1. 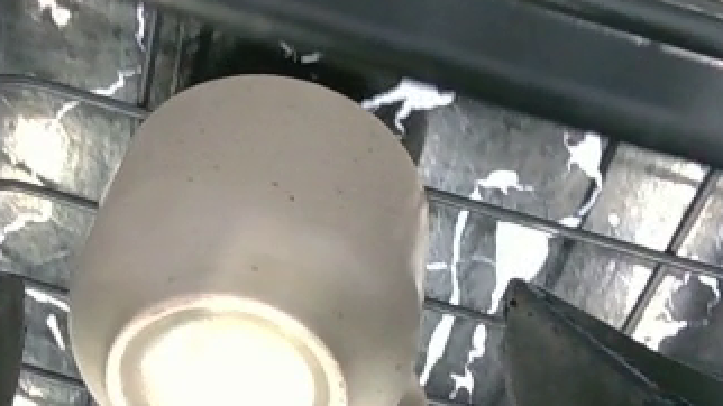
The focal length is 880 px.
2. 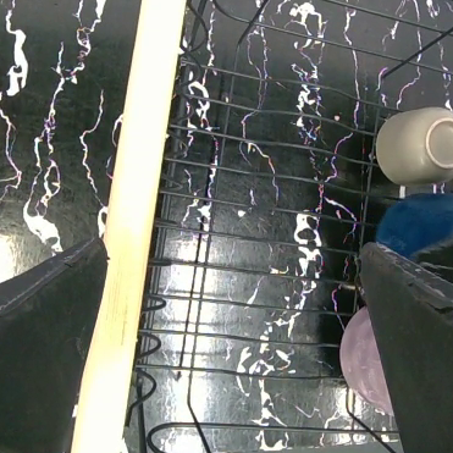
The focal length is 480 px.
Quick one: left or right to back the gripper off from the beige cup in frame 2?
Left.
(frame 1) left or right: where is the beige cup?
Left.
